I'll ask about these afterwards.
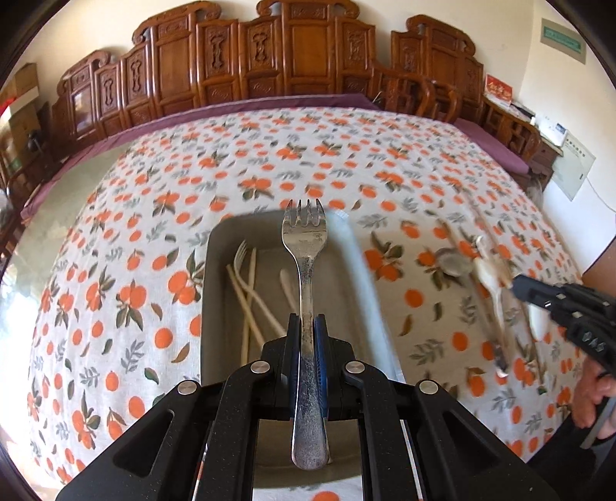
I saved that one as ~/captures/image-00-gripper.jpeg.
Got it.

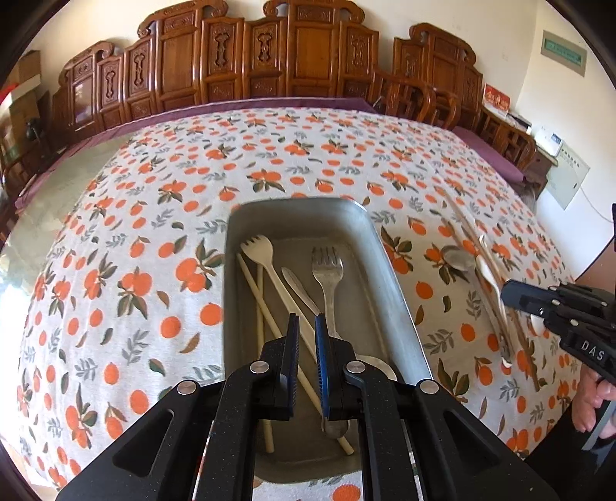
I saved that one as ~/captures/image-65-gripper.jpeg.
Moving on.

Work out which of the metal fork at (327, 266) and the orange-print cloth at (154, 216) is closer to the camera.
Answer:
the metal fork
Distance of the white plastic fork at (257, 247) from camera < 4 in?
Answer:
no
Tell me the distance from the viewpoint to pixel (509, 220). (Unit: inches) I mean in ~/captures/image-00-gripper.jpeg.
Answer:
12.1 in
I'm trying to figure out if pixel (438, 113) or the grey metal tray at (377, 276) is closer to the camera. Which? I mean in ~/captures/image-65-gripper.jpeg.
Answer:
the grey metal tray at (377, 276)
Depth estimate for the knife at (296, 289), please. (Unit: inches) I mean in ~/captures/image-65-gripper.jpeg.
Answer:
8.2 in
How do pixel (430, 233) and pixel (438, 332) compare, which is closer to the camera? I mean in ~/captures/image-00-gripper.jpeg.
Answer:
pixel (438, 332)
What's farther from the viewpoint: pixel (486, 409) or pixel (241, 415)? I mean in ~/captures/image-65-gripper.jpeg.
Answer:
pixel (486, 409)
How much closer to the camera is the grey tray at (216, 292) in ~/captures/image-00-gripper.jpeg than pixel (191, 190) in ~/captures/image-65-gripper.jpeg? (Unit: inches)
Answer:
4.4 in
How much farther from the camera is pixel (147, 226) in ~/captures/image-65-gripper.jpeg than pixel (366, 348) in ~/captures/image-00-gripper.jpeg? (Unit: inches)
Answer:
2.5 in
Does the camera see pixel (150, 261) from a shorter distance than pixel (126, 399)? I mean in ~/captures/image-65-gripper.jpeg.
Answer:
no
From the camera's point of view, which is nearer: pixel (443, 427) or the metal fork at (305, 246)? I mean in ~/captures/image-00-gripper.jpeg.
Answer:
pixel (443, 427)
